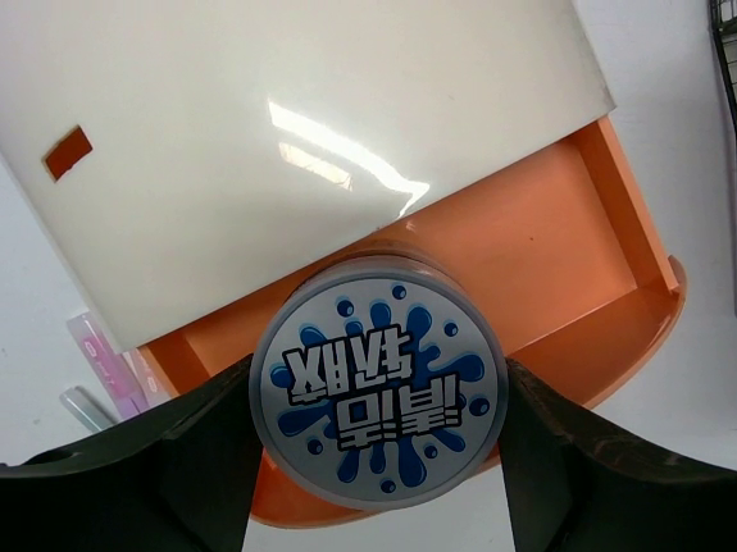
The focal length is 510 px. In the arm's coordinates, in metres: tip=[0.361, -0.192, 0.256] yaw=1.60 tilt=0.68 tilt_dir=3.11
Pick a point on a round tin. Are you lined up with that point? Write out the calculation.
Round tin: at (380, 368)
Spot straight below the gripper: (382, 368)
Error right in the picture ~ -0.001 m
Error up in the picture ~ 0.010 m
Picture right, in the arm's axes = (cos(yaw), sin(yaw)) = (cos(1.60), sin(1.60)) = (-0.029, 1.000)
Picture up, in the arm's axes = (-sin(yaw), cos(yaw)) = (-1.000, -0.029)
Move = error right * picture right + error up * picture up = -0.001 * (-0.029, 1.000) + 0.010 * (-1.000, -0.029) = (-0.010, -0.001) m
Goal = tip + move = (0.361, -0.192) + (-0.010, -0.001) = (0.351, -0.193) m
Distance to move = sqrt((-0.010)**2 + (-0.001)**2) = 0.010 m
Lined up (within 0.02 m)? 0.010 < 0.02, so yes
